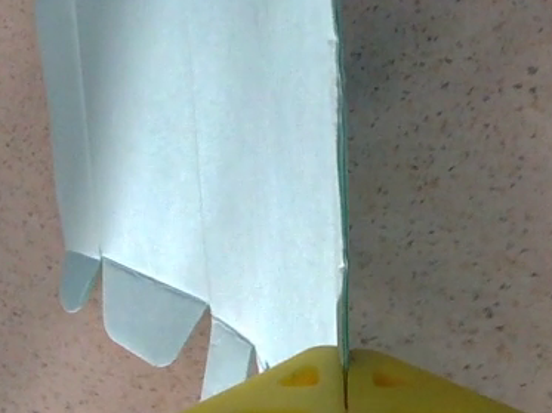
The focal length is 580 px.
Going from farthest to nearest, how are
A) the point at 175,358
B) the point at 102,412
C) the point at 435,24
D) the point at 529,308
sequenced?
the point at 102,412, the point at 175,358, the point at 435,24, the point at 529,308

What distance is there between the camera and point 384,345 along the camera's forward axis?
0.866ft

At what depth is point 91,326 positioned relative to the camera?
0.352 metres

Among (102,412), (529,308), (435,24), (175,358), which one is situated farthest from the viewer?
(102,412)

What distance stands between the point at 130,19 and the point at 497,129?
0.210 meters

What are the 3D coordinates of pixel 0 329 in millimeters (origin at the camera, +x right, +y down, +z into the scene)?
(-172, 76, 389)

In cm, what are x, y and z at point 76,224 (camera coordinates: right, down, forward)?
(-11.8, 1.0, 36.2)

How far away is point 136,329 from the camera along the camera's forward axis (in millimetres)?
330

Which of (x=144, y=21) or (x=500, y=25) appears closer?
(x=500, y=25)

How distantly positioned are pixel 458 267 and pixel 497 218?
0.028 meters

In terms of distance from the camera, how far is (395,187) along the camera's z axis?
0.265m

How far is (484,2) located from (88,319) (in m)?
0.277

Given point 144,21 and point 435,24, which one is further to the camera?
point 144,21

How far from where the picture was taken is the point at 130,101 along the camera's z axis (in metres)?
0.328

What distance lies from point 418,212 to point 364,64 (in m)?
0.077

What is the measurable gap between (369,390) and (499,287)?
18.2 centimetres

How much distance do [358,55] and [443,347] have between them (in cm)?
14.2

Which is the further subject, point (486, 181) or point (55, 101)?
point (55, 101)

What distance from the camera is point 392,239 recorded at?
0.867ft

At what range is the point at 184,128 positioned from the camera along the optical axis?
0.299m

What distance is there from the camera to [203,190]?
289 mm

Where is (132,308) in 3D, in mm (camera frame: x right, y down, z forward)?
(-78, 55, 332)

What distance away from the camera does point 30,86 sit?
393mm
